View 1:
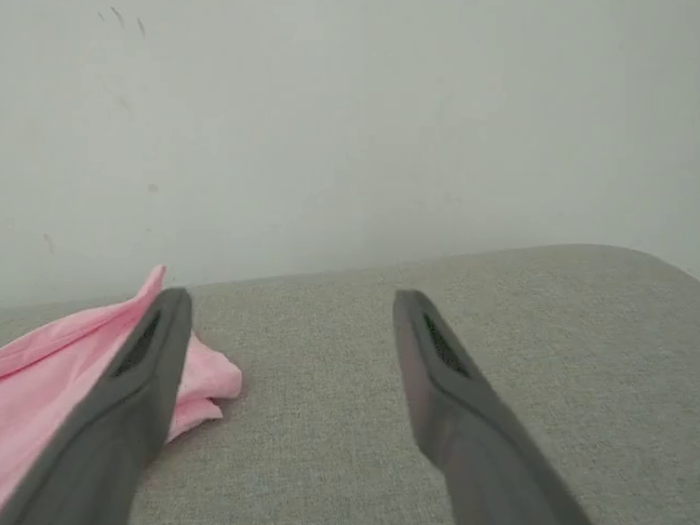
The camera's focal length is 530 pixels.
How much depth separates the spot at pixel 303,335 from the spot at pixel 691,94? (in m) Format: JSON {"result_m": 0.175}
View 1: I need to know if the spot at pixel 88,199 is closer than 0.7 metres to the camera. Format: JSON {"result": true}
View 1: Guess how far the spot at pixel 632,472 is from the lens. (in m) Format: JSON {"result_m": 0.260}
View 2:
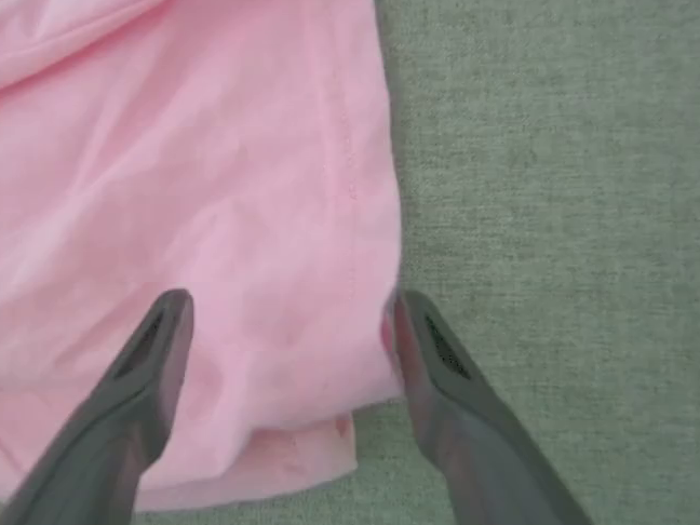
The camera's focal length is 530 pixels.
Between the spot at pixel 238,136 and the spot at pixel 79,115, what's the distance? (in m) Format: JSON {"result_m": 0.046}
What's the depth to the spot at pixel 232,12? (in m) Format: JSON {"result_m": 0.138}
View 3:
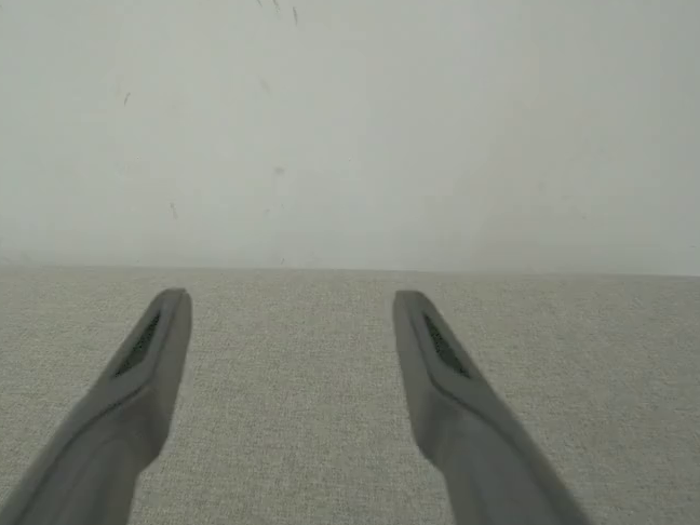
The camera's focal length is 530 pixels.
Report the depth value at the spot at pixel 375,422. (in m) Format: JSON {"result_m": 0.286}
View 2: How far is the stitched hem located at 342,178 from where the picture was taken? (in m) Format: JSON {"result_m": 0.132}
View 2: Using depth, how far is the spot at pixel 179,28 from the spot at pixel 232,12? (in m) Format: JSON {"result_m": 0.015}
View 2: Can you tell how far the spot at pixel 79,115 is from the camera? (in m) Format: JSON {"result_m": 0.138}
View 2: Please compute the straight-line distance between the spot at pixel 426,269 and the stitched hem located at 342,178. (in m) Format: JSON {"result_m": 0.032}
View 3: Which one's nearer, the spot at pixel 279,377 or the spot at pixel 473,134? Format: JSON {"result": "spot at pixel 279,377"}
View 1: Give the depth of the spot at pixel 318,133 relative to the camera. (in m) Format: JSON {"result_m": 0.500}
